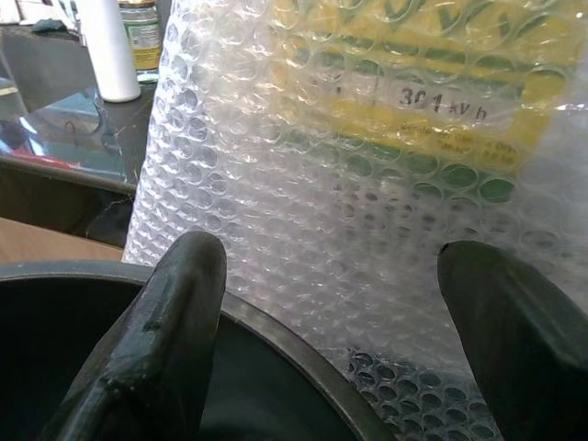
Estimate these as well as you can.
depth at point <473, 131> ... 0.101 m
3D dist point <473, 131> to point <277, 290> ... 0.100 m
point <439, 186> range from camera ... 0.113 m
point <244, 178> range from camera ... 0.141 m
sensor-to-point <293, 65> distance ... 0.111 m
